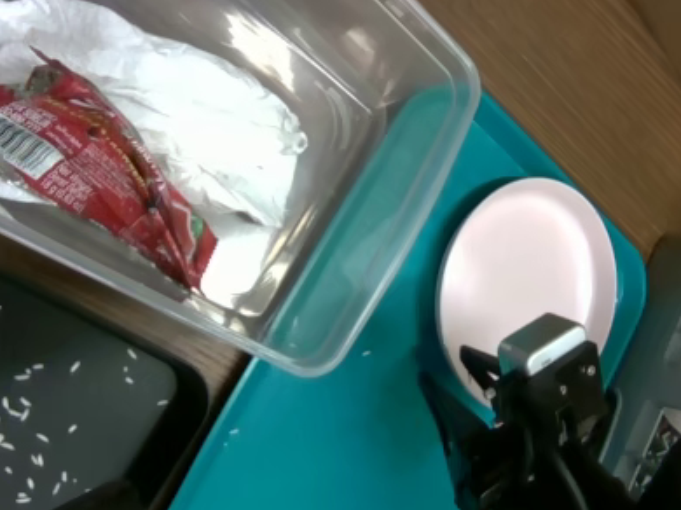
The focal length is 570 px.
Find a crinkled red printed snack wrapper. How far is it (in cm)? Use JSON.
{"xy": [44, 126], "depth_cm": 24.0}
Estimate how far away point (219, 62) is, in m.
0.298
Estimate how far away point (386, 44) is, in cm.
30.7
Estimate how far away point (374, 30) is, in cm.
30.0
